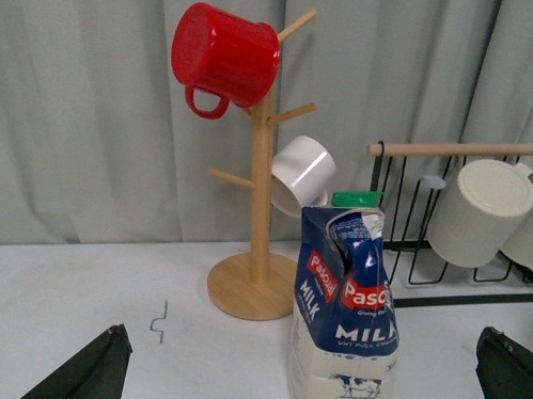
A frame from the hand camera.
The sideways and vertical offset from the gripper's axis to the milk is 5 centimeters right and 12 centimeters down.
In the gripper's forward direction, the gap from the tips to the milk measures 14 centimeters.
